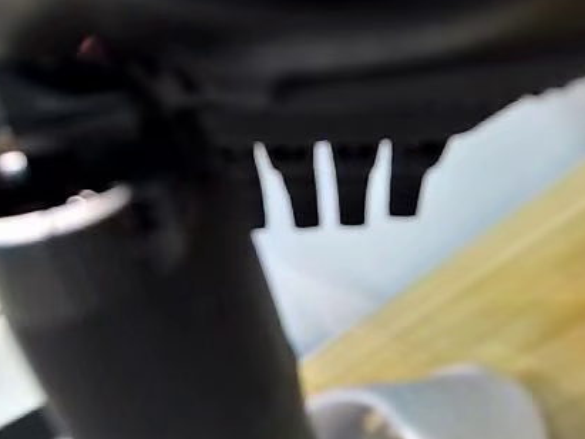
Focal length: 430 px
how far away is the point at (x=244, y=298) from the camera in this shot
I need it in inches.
Roughly 2.7 in.
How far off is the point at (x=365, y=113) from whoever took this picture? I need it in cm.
Roughly 5.9 cm.
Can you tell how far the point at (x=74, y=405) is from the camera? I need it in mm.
Roughly 68 mm.
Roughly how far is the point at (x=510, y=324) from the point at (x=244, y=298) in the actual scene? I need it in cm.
Roughly 22.8 cm.
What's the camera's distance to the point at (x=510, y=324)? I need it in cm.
Roughly 24.3 cm.
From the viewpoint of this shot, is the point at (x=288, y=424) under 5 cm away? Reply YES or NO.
NO.
